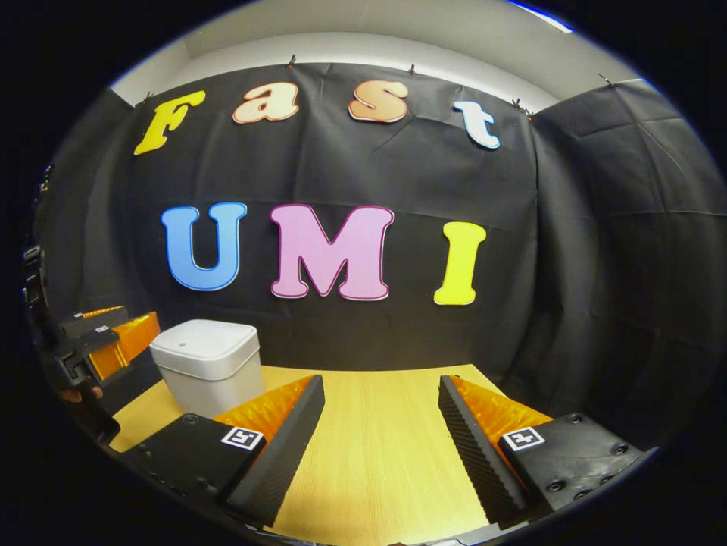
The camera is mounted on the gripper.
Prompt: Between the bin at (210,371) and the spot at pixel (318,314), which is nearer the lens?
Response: The bin at (210,371).

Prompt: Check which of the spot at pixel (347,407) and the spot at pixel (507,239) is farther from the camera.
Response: The spot at pixel (507,239).

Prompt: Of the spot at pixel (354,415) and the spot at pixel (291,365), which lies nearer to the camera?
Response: The spot at pixel (354,415).

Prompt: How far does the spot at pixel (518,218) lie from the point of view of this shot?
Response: Approx. 80 cm.

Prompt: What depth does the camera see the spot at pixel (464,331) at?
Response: Approx. 84 cm.

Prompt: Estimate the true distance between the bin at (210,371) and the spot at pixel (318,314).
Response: Approx. 45 cm.

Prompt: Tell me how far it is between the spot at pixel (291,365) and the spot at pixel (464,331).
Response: Approx. 66 cm.

